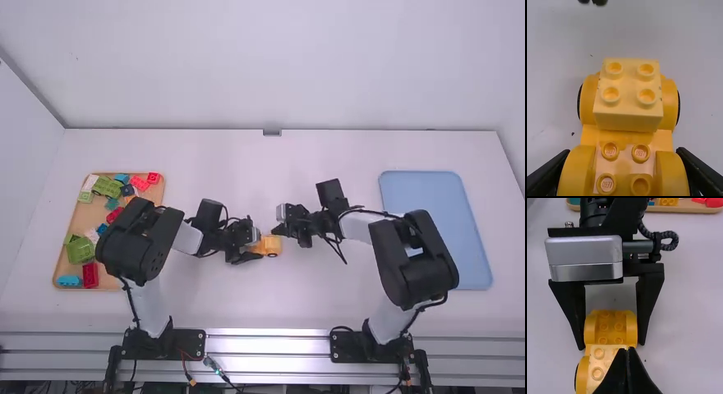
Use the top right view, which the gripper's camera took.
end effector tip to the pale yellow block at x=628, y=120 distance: 0.030 metres
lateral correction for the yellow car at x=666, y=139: Right
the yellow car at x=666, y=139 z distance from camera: 0.089 metres
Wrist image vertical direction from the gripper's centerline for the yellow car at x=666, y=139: Up
